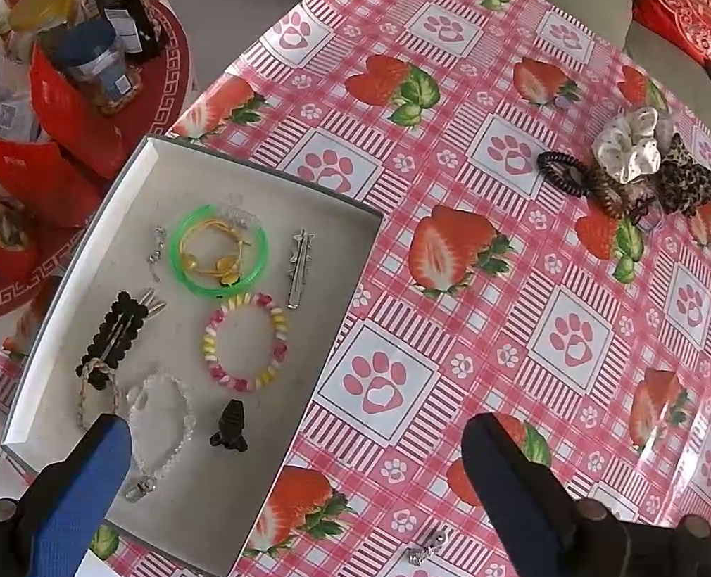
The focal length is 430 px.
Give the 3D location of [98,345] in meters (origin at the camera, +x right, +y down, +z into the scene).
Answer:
(-0.194, 0.043, 0.285)

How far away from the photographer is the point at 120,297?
285 mm

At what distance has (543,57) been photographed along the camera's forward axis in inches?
16.85

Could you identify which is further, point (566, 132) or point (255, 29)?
point (255, 29)

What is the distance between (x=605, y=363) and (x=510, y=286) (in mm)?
117

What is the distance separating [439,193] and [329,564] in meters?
0.31

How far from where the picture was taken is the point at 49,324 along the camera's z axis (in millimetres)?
274

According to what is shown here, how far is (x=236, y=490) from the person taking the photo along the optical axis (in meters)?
0.28

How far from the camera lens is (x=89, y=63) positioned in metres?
0.47

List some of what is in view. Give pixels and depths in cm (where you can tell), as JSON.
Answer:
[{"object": "small silver earring", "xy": [425, 546], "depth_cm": 28.8}, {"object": "black coil hair tie", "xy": [566, 171]}]

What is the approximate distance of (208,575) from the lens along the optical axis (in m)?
0.24

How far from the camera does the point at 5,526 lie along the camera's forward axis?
0.06m

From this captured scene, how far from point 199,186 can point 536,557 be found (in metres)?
0.35

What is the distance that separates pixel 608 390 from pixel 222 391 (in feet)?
1.08

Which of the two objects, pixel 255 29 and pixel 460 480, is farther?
pixel 255 29

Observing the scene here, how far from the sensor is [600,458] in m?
0.32

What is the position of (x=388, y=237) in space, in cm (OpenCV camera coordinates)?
(2.7, -4.1, 34.9)

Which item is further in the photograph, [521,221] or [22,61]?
[22,61]
